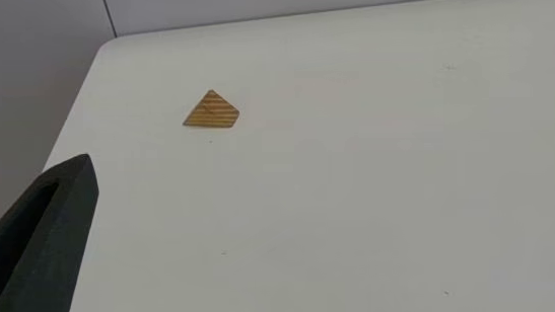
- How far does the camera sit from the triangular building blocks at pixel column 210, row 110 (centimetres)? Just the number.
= 60.8
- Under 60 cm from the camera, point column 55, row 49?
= No.
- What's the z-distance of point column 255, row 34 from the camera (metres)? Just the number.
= 0.726
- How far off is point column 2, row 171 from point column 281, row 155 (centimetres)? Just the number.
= 51.6
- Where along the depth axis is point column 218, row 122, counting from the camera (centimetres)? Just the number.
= 59.4
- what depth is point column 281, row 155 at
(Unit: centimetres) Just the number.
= 54.2
